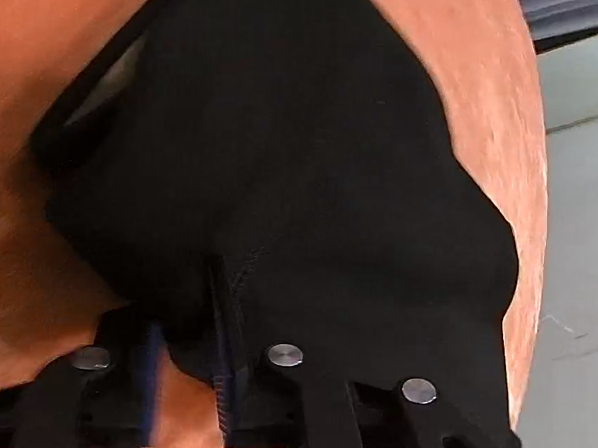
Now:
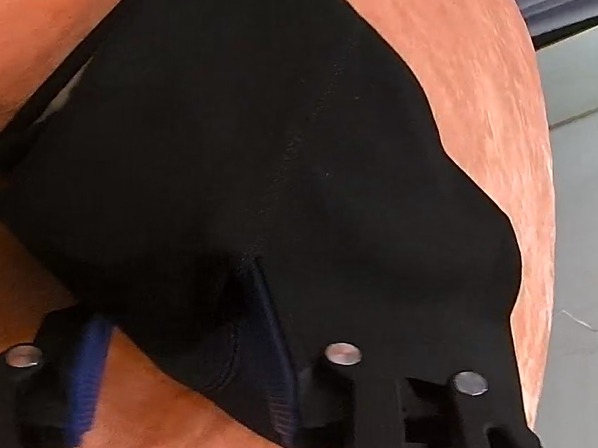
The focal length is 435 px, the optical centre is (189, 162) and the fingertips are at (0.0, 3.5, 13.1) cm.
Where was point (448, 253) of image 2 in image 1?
[455, 251]
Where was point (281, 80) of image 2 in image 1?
[318, 74]
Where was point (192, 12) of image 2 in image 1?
[235, 3]
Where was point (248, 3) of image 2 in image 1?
out of view
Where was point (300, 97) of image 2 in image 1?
[334, 91]
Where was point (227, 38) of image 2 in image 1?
[268, 30]
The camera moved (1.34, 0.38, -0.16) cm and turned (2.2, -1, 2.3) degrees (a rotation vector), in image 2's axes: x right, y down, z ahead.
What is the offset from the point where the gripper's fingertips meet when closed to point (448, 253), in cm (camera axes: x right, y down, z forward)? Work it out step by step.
Match in image 1: (455, 251)
Lens distortion: too large to triangulate
Depth by eye ~ 22.7 cm
Right of the camera ~ 15.8 cm
Down from the camera ~ 5.6 cm
From the fingertips = (right, down, depth) - fingertips = (15.8, 5.6, 22.7) - (0.0, 3.5, 13.1) = (15.8, 2.1, 9.6) cm
If I closed now, would that point be between the fingertips? no
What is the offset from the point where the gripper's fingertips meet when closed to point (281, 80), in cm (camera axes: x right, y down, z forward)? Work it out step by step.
Match in image 1: (318, 74)
Lens distortion: too large to triangulate
Depth by eye ~ 15.0 cm
Right of the camera = (x - centre x) * depth / focal length = (281 - 189) * 15.0 / 435 = 3.2 cm
Down from the camera = (y - centre y) * depth / focal length = (80 - 162) * 15.0 / 435 = -2.8 cm
From the fingertips = (right, down, depth) - fingertips = (3.2, -2.8, 15.0) - (0.0, 3.5, 13.1) = (3.2, -6.3, 1.9) cm
If I closed now, would that point be between the fingertips? no
